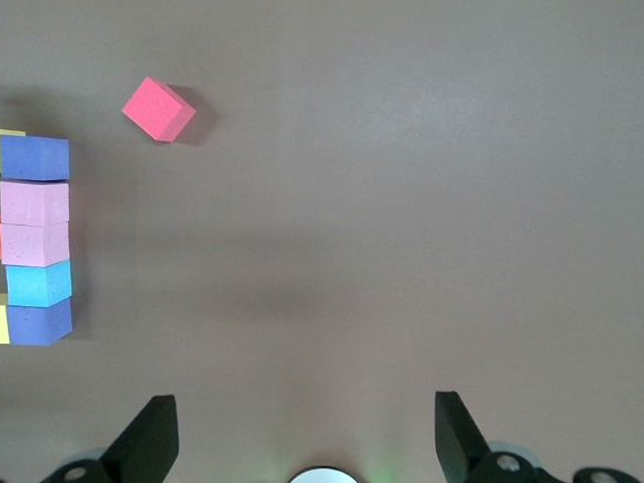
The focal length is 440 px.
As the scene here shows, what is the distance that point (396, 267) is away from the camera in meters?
0.679

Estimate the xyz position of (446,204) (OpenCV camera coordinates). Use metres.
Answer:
(0.189, -0.056, 0.658)

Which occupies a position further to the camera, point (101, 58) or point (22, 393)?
point (22, 393)

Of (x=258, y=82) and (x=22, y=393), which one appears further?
(x=22, y=393)

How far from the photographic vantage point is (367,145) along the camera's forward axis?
64.8cm

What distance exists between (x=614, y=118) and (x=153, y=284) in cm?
74.2

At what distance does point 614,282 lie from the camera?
665 millimetres

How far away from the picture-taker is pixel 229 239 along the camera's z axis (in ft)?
2.246

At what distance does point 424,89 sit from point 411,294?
30.9 cm

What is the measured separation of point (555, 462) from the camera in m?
0.726

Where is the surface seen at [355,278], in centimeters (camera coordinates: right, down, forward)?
(5.3, 5.8, 68.6)

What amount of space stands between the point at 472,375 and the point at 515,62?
485mm

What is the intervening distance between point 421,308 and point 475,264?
0.109m

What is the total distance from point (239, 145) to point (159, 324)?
0.317 metres

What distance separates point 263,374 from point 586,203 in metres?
0.574

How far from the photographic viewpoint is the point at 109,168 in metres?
0.674

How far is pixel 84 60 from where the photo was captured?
646 mm

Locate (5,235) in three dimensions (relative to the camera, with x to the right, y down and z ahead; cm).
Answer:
(-45.2, -0.9, 63.4)

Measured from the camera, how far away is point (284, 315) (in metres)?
0.702

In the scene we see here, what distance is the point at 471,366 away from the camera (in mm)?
703

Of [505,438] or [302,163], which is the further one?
[505,438]
